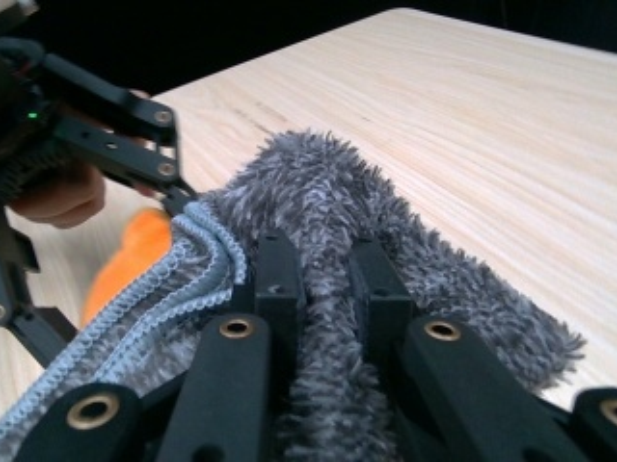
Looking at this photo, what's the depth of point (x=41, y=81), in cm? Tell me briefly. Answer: In this image, the depth of point (x=41, y=81) is roughly 14.8 centimetres.
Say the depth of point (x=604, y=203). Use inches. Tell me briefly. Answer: Point (x=604, y=203) appears at a camera distance of 11.4 inches.
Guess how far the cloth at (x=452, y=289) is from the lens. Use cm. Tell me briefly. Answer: The camera is separated from the cloth at (x=452, y=289) by 9.9 centimetres.
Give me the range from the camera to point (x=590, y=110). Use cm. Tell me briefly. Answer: Looking through the camera, point (x=590, y=110) is about 37.3 centimetres away.
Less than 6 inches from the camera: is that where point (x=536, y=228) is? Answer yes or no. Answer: No
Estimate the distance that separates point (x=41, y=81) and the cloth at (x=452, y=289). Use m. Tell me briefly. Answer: Measured in 3D, the distance from point (x=41, y=81) to the cloth at (x=452, y=289) is 0.157 metres.
